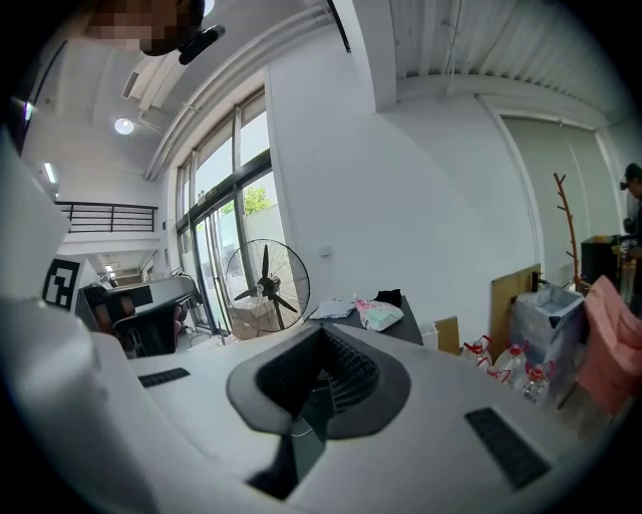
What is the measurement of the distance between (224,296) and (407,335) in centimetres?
312.1

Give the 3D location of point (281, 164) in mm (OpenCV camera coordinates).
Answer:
(-463, -1002, 1533)

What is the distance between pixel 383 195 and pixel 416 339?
1115mm

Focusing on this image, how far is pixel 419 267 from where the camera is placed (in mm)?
1142

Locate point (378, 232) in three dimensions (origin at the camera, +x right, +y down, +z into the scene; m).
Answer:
(0.479, -0.178, 1.243)

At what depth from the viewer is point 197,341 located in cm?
250.2

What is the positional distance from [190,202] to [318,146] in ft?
11.977

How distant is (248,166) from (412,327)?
2.769m

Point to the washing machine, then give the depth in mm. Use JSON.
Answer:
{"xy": [402, 322], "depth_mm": 599}

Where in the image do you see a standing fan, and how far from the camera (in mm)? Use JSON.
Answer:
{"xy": [266, 286], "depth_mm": 1251}

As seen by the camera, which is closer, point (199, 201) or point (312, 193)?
point (312, 193)

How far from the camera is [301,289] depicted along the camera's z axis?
4.739ft

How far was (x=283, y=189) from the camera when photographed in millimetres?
1543

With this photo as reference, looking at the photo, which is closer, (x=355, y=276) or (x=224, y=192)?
(x=355, y=276)

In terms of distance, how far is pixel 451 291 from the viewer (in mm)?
1047

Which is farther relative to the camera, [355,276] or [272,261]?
[272,261]

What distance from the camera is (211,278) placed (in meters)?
2.791

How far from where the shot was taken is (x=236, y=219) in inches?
88.88

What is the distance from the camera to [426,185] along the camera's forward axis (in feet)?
3.480
